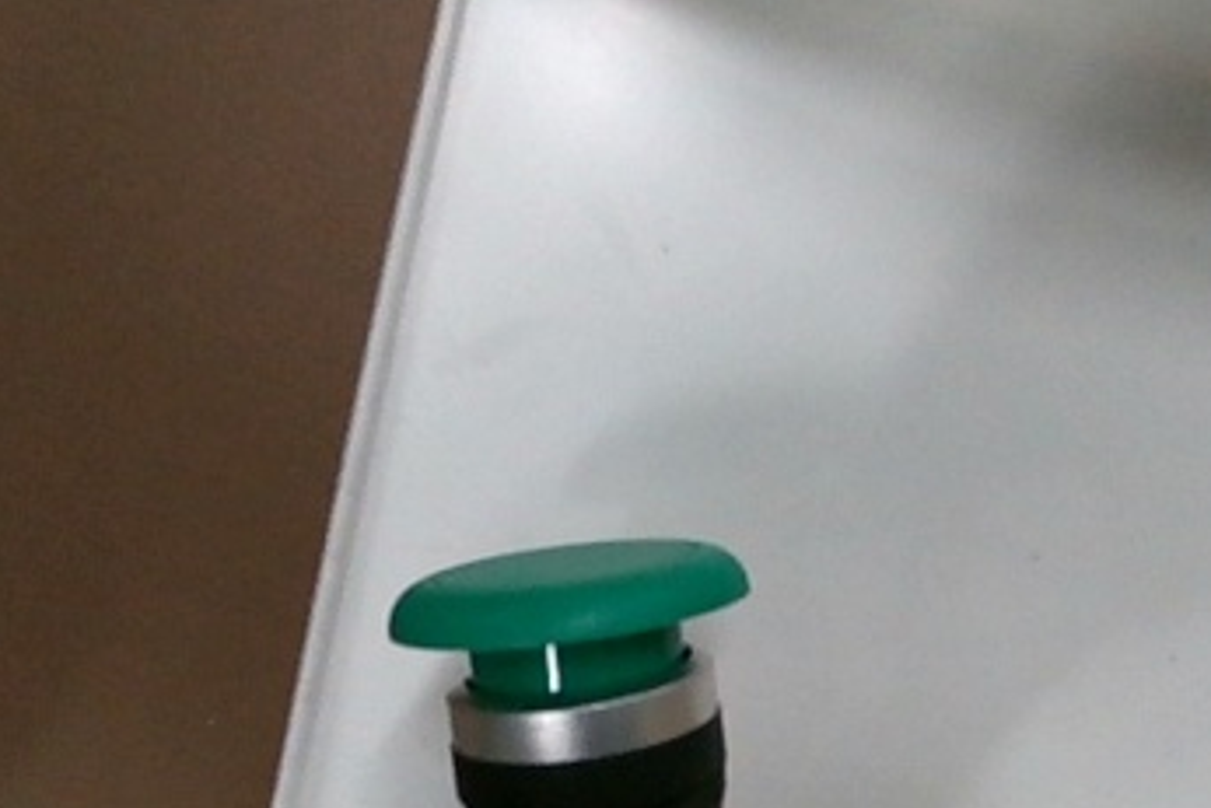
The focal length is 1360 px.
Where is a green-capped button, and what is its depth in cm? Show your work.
Pixel: (558, 627)
Edges: (406, 645), (722, 606)
Size in pixels = √((722 − 406)² + (645 − 606)²) = 318 px
Real size ≈ 3.3 cm
Distance from the camera = focal length × real size / size in pixels = 1360 × 3.3 / 318 = 14.1 cm
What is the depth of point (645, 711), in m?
0.136
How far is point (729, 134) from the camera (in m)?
0.193
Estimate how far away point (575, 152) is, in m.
0.189
